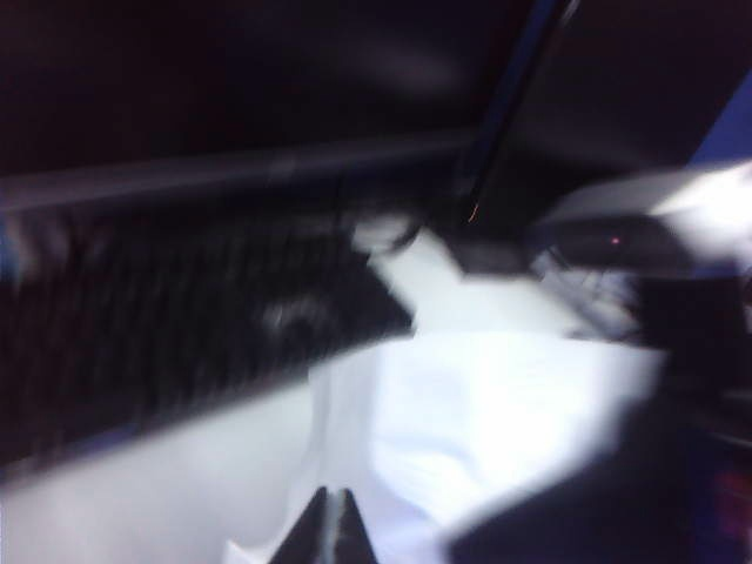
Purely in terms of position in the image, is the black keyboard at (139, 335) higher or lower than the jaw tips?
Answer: higher
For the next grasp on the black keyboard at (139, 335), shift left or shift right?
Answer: left
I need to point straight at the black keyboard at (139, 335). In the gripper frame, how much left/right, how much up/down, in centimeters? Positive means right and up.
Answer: [-16.3, -13.1]
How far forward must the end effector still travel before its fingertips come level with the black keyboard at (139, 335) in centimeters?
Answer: 24.0
